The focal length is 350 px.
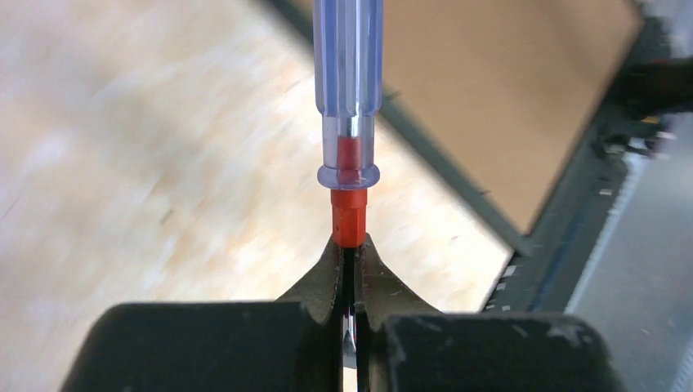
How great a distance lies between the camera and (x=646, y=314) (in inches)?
19.93

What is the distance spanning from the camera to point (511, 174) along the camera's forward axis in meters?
0.35

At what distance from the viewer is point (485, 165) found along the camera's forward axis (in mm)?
328

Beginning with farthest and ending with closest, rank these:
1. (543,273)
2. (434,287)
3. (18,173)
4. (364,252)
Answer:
(543,273)
(434,287)
(18,173)
(364,252)

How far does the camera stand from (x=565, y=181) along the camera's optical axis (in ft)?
1.29

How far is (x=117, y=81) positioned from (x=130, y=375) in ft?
0.73

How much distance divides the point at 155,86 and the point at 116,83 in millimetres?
20

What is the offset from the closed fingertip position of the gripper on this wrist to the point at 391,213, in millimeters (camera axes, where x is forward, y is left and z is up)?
(148, -33, 5)

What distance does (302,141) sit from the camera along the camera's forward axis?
256 mm

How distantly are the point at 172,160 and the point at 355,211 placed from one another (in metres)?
0.15

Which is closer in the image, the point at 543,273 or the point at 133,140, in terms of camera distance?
the point at 133,140

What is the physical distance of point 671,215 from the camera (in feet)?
1.69

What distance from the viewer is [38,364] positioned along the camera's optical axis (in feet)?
0.65

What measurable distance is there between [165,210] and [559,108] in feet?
1.26

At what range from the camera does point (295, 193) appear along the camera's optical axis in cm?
25.7

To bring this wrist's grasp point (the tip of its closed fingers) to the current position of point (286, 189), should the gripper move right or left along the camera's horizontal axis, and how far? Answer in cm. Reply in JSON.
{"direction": "left", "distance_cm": 4.7}

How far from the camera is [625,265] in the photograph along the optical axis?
0.47 meters

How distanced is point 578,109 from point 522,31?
120 millimetres

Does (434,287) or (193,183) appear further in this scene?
(434,287)

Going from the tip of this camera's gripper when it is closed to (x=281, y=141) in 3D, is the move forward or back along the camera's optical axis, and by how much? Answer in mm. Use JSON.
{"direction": "forward", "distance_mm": 100}

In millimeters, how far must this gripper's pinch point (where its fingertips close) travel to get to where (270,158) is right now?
121

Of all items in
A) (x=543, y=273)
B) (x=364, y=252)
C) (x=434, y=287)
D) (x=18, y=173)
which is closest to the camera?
(x=364, y=252)

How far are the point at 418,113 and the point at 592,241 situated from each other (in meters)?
0.30

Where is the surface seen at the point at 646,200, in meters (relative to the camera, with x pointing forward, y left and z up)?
(0.480, -0.405, -0.006)

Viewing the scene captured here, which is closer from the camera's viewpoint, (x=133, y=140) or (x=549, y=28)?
(x=133, y=140)

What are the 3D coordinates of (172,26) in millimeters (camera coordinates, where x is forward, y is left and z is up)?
(212, 109, 103)

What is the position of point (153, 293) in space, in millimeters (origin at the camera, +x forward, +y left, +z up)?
(220, 125, -62)
